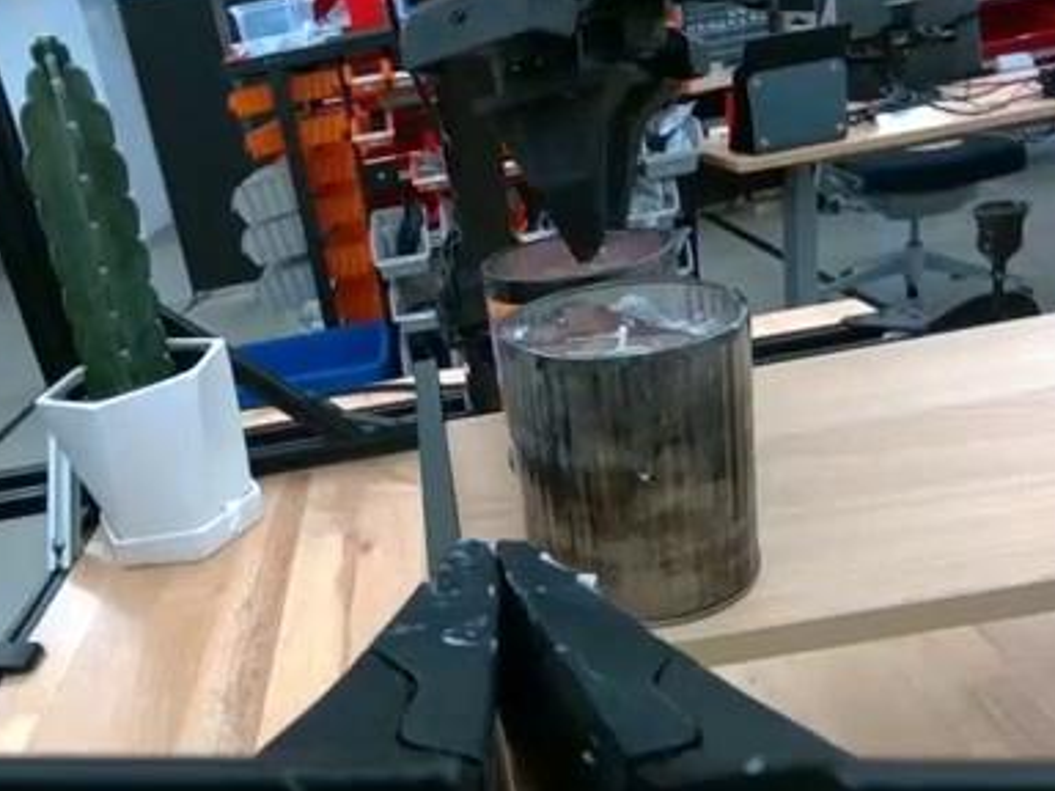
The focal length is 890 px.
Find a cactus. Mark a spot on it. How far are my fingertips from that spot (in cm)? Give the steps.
Where the fingertips would meet: pixel (487, 575), depth ≈ 10.9 cm
Cactus: pixel (75, 168), depth ≈ 59.8 cm
Forward = object depth - fingertip depth = 59.8 - 10.9 = 48.9 cm
Right of the fingertips ≈ -22.9 cm
Down from the fingertips ≈ -19.0 cm
Straight-line distance = √(forward² + right² + down²) = √(48.9² + (-22.9)² + (-19.0)²) = 57.2 cm
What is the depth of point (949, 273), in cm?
314.6
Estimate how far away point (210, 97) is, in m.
4.503
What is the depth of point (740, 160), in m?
2.224
